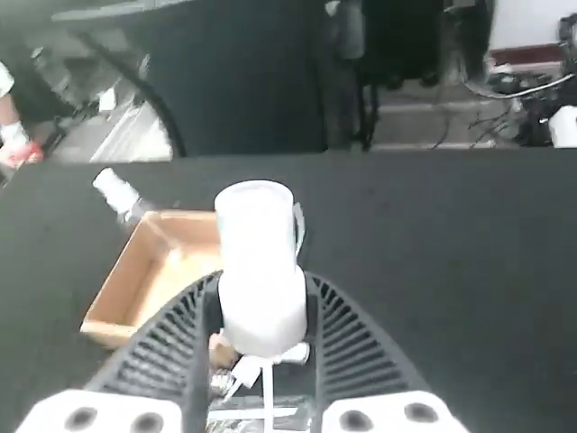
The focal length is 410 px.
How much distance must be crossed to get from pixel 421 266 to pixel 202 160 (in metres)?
0.341

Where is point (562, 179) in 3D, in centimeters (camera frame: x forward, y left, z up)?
(42.5, -27.7, 3.9)

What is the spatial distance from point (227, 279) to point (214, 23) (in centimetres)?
59.7

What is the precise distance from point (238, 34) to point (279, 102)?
124 mm

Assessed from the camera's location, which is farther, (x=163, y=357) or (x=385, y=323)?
(x=385, y=323)

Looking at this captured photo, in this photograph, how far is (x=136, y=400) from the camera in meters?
0.078

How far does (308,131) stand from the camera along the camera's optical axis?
2.464 ft

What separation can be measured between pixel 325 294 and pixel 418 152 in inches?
16.07

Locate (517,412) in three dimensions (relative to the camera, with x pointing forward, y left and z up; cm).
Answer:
(31.8, -17.3, -15.3)

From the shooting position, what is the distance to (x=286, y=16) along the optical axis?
60.6cm

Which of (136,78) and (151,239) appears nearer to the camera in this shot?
(151,239)

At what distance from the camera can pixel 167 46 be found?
2.137 feet

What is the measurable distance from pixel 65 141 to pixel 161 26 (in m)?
1.817

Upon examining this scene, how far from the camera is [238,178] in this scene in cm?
54.5

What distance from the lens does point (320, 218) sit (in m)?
0.473

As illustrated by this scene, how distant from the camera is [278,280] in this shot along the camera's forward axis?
0.116 metres

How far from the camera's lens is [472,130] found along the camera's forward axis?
4.607 ft

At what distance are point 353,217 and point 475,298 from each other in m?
0.151

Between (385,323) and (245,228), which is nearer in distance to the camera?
(245,228)

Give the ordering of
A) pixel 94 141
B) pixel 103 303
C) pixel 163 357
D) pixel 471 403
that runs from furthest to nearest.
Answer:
pixel 94 141 > pixel 103 303 > pixel 471 403 > pixel 163 357

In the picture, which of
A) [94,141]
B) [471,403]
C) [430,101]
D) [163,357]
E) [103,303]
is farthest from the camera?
[94,141]

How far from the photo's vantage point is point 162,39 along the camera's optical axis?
64.1 centimetres

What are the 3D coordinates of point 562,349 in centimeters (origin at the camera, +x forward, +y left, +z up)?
(33.5, -21.9, -10.9)
